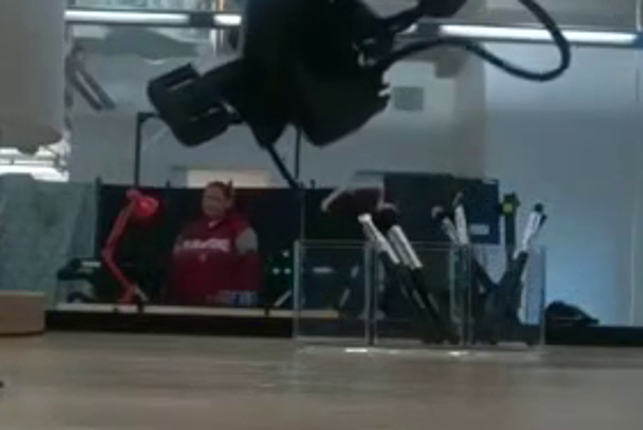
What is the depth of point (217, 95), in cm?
48.7
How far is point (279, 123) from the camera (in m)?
0.576
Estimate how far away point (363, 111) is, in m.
0.478
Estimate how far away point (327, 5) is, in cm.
46.4
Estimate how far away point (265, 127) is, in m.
0.562
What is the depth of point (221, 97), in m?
0.486
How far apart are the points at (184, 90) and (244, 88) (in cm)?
5.1
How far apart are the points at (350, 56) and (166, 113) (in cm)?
12.5
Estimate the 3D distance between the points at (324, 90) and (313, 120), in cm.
2.1
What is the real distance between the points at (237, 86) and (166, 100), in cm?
5.5
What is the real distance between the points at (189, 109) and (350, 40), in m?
0.137
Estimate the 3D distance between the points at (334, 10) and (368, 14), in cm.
7.7
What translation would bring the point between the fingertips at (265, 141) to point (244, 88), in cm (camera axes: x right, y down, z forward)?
-1.3, -2.8, -7.9
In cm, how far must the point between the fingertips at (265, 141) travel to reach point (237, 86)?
9.3
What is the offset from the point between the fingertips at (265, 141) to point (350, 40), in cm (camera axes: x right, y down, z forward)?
6.2, -6.6, -6.1
